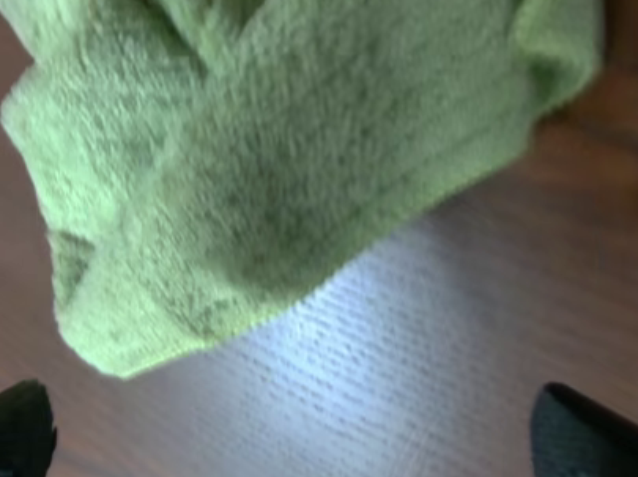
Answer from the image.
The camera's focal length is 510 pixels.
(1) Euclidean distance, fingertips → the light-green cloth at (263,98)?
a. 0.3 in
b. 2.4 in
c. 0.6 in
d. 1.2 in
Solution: b.
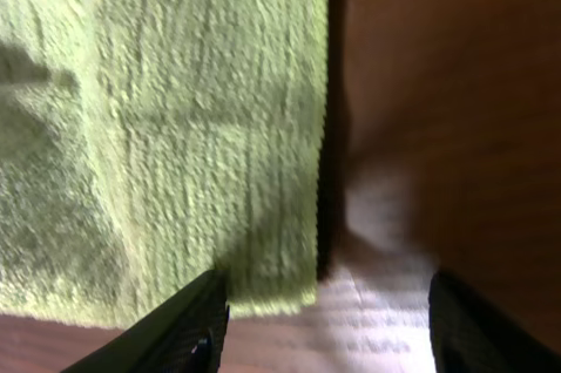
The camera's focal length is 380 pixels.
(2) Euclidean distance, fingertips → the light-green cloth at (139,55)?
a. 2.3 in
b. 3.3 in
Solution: b.
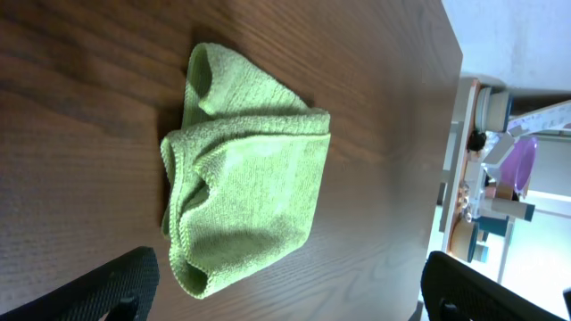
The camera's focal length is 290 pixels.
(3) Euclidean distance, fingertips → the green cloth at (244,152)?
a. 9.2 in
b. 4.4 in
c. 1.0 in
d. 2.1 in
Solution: b.
